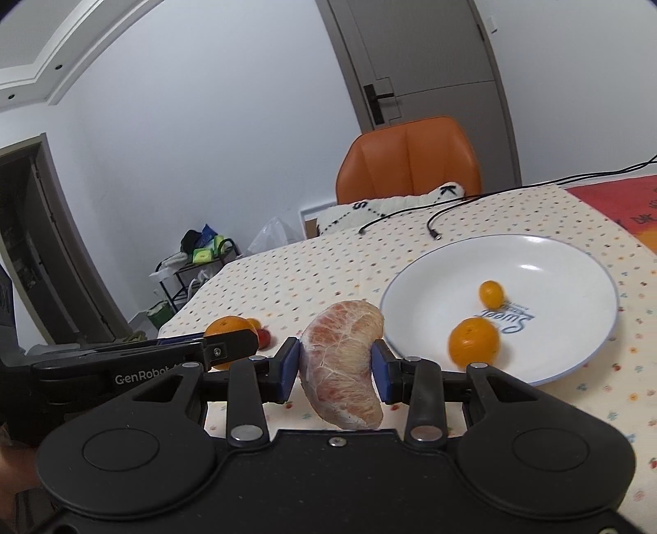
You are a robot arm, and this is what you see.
As seen in the photo, which lies farther from the camera: the point at <186, 148> or the point at <349, 283>? The point at <186, 148> is the more distant one.
does the point at <282, 36> exceed 3 meters in distance from the camera
Reply YES or NO. NO
Which lies at a shorter distance from the camera: the point at <372, 229> or the point at <573, 252>? Should be the point at <573, 252>.
distance from camera to the point at <190, 223>? Its depth is about 1.99 meters.
Is the point at <477, 74> less than 0.7 meters out from the lens? Reply YES or NO. NO
Say how far the point at <282, 36> is from the point at <372, 229>. Straight line: 1.58 meters.
